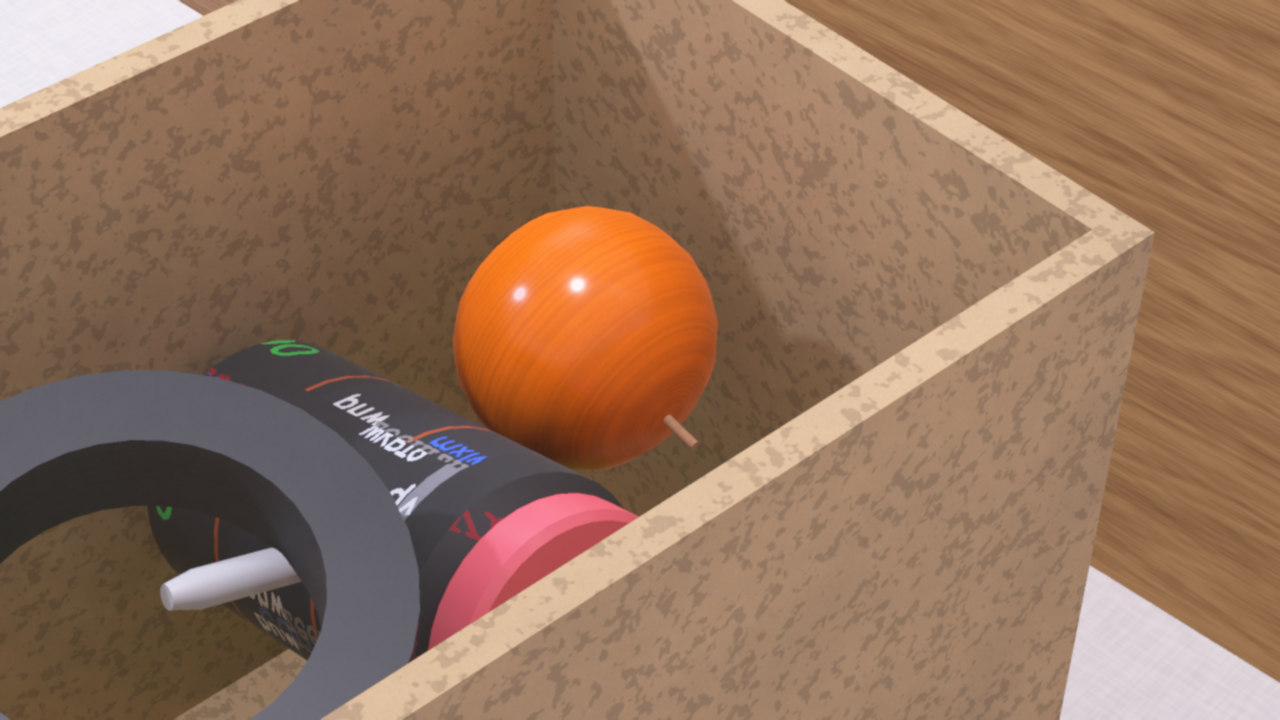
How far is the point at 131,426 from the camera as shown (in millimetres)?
532

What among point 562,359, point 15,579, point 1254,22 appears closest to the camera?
point 562,359

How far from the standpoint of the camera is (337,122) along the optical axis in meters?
0.630

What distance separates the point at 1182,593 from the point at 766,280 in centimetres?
60.5

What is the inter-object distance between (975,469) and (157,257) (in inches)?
8.24

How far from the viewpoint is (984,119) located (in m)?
1.122

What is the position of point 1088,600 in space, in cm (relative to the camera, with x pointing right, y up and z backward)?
(13.5, -7.3, -75.5)

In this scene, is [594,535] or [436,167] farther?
[436,167]

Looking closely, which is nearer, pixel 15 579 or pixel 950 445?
pixel 950 445

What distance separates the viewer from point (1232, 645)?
3.884 feet

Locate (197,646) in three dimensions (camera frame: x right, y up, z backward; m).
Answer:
(-0.124, -0.081, -0.704)

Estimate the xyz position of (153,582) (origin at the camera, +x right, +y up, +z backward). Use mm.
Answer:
(-131, -60, -676)

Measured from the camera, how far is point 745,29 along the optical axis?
602 millimetres

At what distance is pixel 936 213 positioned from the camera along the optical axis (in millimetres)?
578

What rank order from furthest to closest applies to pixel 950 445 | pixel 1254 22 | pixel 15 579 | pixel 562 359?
pixel 1254 22, pixel 15 579, pixel 562 359, pixel 950 445

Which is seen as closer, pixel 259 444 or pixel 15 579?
pixel 259 444

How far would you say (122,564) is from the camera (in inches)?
26.12

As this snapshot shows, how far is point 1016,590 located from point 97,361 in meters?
0.230

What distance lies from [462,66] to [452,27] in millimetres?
14

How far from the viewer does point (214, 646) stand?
2.326 feet

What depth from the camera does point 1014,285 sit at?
20.68 inches

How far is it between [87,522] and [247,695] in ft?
0.320

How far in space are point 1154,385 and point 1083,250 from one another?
61.5cm
